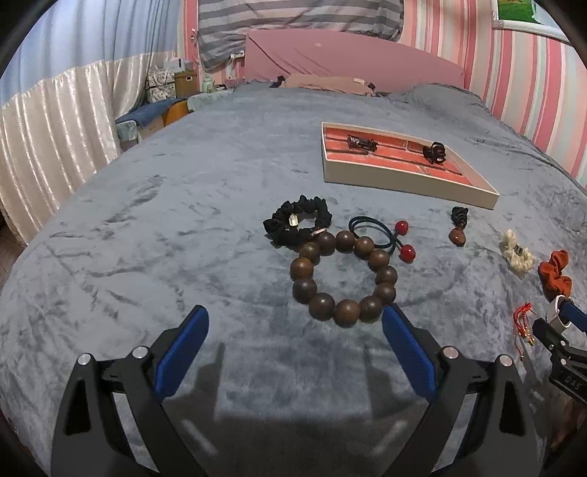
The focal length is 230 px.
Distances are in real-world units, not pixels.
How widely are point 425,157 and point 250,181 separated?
40.5cm

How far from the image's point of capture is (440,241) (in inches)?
8.99

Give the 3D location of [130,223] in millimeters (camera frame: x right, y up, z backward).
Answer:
(-213, 22, -237)

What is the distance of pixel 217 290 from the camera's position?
17.9 centimetres

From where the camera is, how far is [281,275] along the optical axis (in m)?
0.195

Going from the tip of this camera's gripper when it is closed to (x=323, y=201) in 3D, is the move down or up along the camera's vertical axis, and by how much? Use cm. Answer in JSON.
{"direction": "up", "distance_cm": 7.7}

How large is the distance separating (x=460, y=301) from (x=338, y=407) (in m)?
0.150

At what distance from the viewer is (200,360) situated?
134 mm

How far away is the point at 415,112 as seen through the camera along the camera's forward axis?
3.282 feet

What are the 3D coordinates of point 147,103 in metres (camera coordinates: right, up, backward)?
(-1.295, 1.216, -1.409)

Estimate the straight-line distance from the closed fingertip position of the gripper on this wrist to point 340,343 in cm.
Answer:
5.5

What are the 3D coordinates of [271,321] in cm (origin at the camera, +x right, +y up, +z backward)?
(-1.7, -6.1, -16.2)

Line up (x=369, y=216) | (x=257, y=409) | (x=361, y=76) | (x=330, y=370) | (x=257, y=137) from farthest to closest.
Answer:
(x=361, y=76), (x=257, y=137), (x=369, y=216), (x=330, y=370), (x=257, y=409)

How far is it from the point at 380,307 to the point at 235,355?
114mm

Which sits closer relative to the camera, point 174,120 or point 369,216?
point 369,216

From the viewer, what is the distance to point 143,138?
1.278 metres

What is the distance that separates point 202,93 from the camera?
164.9cm

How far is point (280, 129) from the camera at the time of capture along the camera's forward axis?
1.697 ft

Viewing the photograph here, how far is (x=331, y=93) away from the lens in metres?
1.165

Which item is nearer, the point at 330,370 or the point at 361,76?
the point at 330,370

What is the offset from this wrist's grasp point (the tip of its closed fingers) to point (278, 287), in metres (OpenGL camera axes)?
(-0.013, -0.004, -0.056)

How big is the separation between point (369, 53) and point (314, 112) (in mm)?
1413

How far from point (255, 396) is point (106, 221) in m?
0.299

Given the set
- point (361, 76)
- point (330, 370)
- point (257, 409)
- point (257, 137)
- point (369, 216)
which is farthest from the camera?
point (361, 76)

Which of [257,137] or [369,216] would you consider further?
[257,137]

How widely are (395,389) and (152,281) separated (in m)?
0.220

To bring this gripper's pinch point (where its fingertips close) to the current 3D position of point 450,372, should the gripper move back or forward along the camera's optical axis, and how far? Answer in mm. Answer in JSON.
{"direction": "back", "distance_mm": 77}
